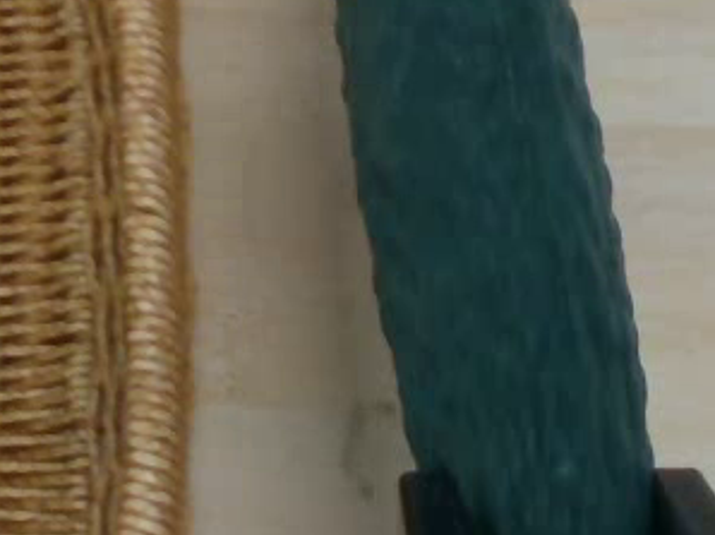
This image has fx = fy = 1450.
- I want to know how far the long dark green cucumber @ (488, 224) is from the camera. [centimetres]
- 19.6 centimetres.
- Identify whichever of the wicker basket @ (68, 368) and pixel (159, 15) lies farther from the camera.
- The wicker basket @ (68, 368).
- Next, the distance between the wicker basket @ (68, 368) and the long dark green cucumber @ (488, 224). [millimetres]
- 165 millimetres.
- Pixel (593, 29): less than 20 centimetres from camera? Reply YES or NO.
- NO.
